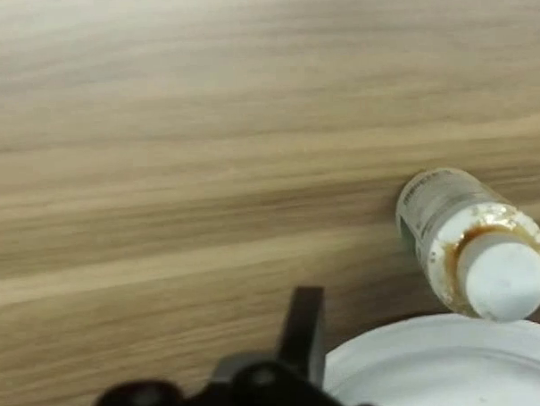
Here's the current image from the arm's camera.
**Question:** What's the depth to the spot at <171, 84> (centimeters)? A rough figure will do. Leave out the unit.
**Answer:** 28

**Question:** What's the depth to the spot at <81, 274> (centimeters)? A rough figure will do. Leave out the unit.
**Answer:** 30

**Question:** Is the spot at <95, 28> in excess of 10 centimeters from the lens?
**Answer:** yes

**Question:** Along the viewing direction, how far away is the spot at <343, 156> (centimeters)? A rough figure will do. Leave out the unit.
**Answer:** 28

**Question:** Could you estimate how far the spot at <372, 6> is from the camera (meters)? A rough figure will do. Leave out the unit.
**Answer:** 0.27

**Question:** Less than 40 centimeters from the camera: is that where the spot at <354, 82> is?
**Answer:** yes

